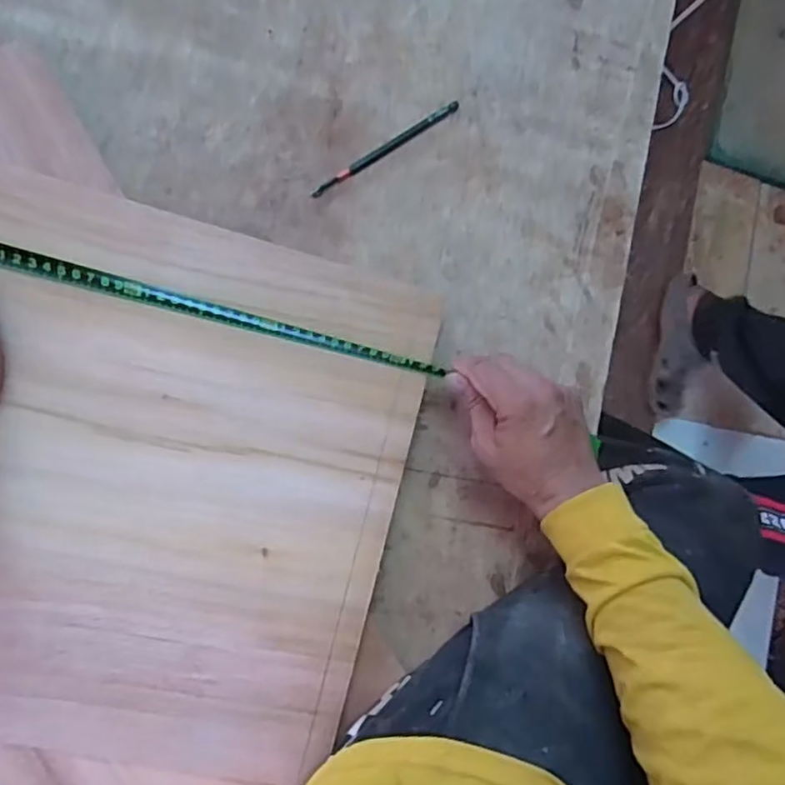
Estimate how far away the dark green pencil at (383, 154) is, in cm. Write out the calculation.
Edges: (311, 196), (458, 103)
True size parallel to the image plane ≈ 14.4 cm
Apparent size = √((458 − 311)² + (196 − 103)²) = 174 px
Focal length ≈ 640 px
Distance = focal length × true size / apparent size = 640 × 14.4 / 174 = 53.0 cm
